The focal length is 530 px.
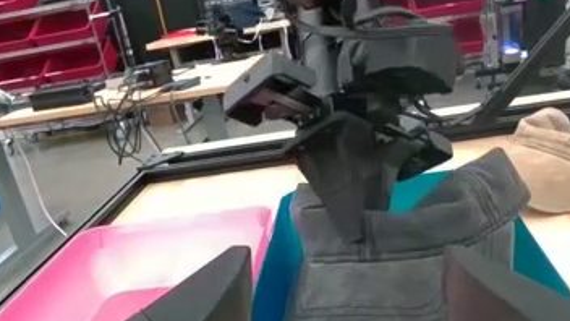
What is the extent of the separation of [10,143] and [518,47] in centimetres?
324.2

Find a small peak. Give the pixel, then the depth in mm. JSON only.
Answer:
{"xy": [387, 234], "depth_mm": 326}

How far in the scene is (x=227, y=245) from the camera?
490 mm

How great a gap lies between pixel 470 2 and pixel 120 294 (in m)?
3.494

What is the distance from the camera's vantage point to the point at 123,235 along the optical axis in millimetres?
501

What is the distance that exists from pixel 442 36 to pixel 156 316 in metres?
0.311

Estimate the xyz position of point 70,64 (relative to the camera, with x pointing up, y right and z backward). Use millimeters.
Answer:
(670, -1500, -3740)

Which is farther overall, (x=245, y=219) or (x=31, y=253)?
(x=31, y=253)

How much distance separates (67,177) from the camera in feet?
11.859

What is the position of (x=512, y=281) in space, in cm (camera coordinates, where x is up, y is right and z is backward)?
(-2.0, 3.8, -8.5)

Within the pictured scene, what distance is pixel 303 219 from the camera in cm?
35.8

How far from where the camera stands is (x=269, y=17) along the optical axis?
3.591 m

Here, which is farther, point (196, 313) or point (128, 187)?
point (128, 187)

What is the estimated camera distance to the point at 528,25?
3532 millimetres

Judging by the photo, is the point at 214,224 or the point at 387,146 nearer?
the point at 387,146

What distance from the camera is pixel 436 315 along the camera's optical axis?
0.980 ft

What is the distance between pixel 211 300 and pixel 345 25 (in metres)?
0.302

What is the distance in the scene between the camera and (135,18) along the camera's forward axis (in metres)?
4.277
